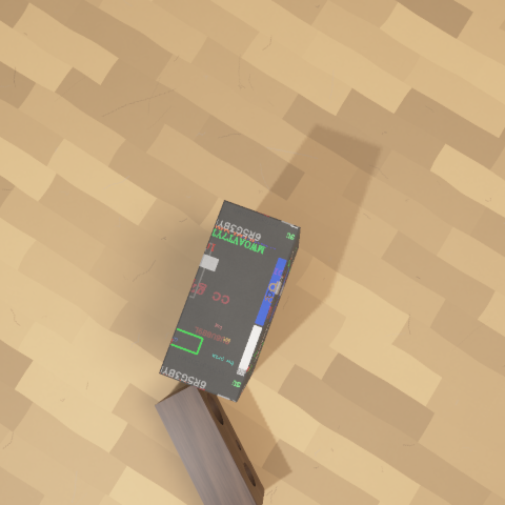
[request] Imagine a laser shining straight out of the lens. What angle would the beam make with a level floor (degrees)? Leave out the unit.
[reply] 84
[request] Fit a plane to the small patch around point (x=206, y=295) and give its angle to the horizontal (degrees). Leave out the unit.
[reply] 0
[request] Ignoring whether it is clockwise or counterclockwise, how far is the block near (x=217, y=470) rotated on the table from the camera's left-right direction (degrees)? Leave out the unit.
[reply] 62
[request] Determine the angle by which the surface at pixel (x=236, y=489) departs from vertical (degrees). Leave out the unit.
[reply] 90
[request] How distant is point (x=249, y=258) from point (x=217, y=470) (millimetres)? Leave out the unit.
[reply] 142
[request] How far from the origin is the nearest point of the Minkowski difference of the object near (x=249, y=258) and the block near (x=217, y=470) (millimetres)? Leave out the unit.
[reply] 11
